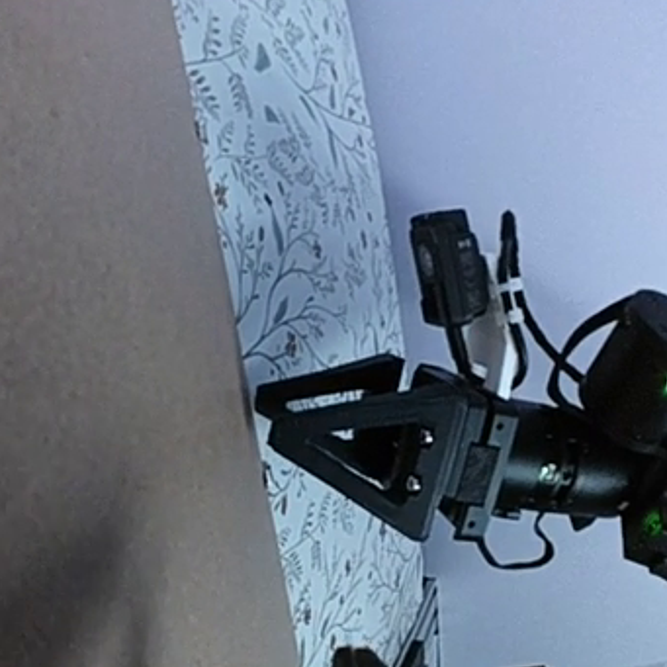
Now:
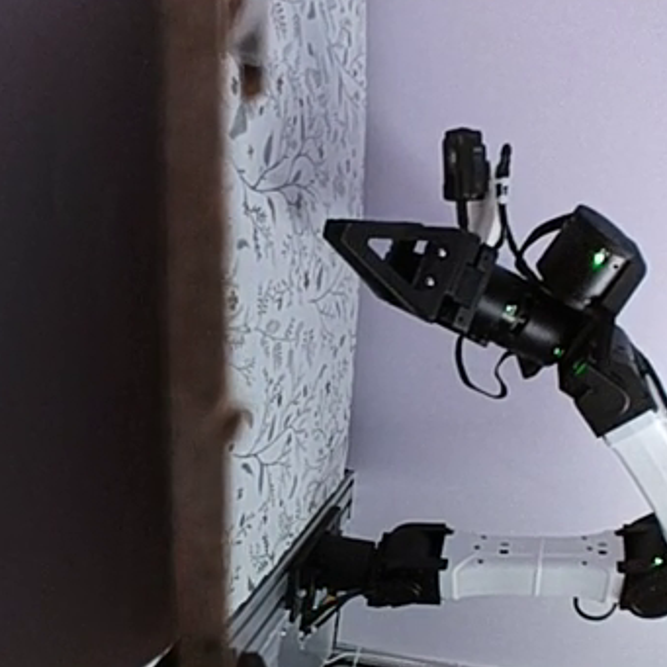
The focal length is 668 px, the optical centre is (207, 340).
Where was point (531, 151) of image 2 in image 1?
[589, 161]
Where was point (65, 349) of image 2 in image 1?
out of view
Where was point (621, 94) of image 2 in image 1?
out of view
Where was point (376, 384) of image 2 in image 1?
hidden
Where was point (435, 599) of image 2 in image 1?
out of view
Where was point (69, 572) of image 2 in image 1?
out of view
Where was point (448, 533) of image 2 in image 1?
out of view
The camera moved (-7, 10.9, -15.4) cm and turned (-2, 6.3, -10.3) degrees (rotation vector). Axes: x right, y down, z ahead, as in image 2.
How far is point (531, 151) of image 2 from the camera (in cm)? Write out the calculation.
Same point in image 1: (589, 161)
Lens distortion: too large to triangulate
Estimated depth ≈ 78.1 cm
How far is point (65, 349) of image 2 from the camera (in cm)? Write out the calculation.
Same point in image 1: out of view, so can't triangulate
Estimated depth ≈ 24.0 cm
